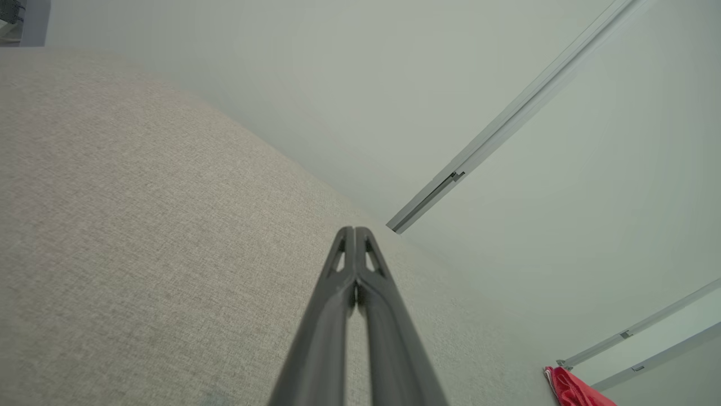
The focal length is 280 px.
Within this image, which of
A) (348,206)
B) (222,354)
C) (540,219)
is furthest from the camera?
(540,219)

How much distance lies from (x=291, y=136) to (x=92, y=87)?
0.43 m

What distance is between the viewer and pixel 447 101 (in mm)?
653

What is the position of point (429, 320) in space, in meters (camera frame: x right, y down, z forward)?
(0.087, 0.156, 0.346)

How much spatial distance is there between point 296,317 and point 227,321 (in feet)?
0.18

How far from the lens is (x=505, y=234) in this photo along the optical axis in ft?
2.78

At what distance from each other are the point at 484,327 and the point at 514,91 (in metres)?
0.53

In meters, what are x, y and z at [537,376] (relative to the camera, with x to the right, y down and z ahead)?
(0.302, 0.309, 0.459)

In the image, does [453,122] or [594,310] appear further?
[594,310]

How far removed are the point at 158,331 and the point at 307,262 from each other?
0.14 metres

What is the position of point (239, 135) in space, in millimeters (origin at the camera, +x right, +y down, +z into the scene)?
(-177, -89, 406)

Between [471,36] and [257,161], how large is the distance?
0.52 m

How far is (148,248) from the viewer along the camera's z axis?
189 millimetres

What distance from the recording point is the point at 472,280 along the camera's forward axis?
0.94m

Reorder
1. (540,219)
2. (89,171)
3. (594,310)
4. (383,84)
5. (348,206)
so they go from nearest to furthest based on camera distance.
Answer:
(89,171)
(348,206)
(383,84)
(540,219)
(594,310)

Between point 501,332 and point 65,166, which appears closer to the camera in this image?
point 65,166

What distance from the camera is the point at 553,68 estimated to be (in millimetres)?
616

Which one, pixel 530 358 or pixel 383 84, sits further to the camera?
pixel 383 84

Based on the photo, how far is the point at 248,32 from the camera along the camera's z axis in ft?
1.91

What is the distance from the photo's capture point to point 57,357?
0.13 m

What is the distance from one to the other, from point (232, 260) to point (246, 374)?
85 millimetres

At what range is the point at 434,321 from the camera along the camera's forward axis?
1.155 ft

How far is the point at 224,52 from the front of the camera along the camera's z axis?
1.966ft
